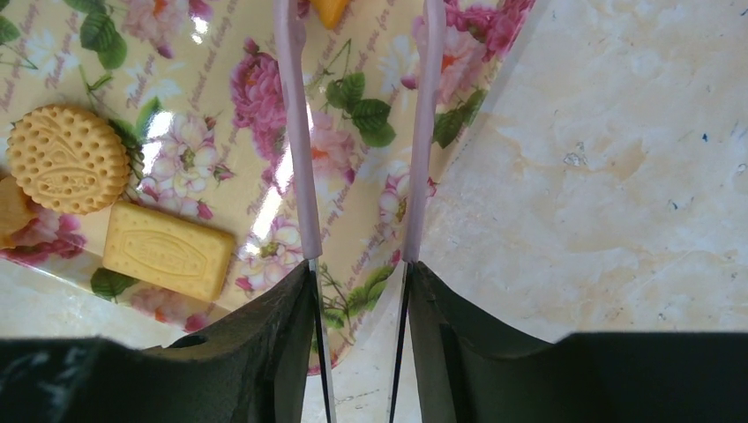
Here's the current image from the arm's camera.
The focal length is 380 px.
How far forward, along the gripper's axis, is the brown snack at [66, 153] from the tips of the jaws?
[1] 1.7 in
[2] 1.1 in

[1] 1.7 in

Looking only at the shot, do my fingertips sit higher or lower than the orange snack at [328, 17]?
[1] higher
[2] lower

[2] lower

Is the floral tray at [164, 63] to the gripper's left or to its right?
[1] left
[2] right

[1] left

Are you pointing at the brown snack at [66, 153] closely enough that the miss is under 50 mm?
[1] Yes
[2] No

[2] No

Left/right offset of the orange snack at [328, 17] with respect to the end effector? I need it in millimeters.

Left by 15 mm

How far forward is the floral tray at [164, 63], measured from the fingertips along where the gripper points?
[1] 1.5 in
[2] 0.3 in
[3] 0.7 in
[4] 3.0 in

[4] 3.0 in

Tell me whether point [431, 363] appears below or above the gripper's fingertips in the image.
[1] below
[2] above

[1] below

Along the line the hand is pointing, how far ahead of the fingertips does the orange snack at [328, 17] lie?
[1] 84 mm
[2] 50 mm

[1] 84 mm

